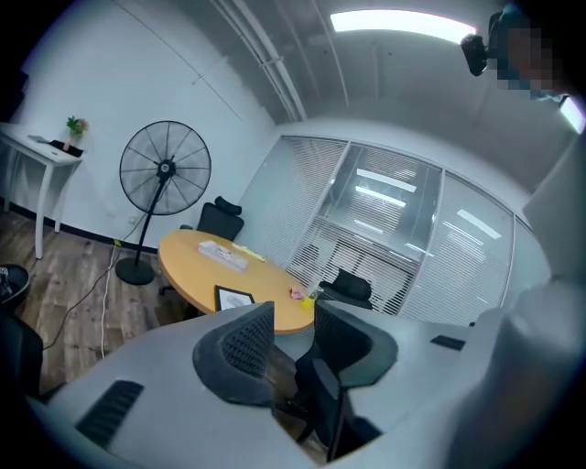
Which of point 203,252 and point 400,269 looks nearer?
point 203,252

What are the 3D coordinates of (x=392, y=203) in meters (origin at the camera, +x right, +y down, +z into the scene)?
(0.920, -0.280, 1.118)

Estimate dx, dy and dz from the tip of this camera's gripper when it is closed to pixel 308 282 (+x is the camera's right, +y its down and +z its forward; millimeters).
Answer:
(125, 406, 1139)

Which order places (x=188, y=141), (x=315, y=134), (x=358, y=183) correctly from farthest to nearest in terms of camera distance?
(x=315, y=134), (x=358, y=183), (x=188, y=141)

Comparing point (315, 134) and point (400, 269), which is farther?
point (315, 134)

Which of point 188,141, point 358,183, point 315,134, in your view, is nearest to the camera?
point 188,141

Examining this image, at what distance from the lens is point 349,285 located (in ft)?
3.029

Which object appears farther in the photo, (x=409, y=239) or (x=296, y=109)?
(x=296, y=109)

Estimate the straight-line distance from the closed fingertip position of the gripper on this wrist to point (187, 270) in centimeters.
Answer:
52.3

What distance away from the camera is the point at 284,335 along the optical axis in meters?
1.167

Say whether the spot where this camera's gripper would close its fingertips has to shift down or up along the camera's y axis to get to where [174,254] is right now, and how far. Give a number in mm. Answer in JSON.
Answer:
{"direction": "down", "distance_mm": 32}

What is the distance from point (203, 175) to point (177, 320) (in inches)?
49.43

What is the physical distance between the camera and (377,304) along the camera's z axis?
969 mm

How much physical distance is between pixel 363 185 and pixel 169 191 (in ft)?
5.927

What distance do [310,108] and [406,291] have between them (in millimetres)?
2803

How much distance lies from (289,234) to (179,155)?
1261 millimetres

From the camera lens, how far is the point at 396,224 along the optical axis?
106.8 cm

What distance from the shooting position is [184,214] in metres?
1.418

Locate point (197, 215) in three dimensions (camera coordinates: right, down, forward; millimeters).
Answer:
(-1223, -229, 1536)

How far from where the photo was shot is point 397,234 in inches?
41.11

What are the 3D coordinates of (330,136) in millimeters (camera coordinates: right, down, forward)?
(462, -1250, 1519)

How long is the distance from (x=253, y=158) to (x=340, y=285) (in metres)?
1.983

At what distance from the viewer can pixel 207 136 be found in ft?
4.221

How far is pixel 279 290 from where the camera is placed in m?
0.742

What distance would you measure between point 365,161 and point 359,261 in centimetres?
107.3

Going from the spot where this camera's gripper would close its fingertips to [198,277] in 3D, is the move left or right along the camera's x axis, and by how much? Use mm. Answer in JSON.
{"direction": "left", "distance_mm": 361}

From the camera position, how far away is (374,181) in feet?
4.048
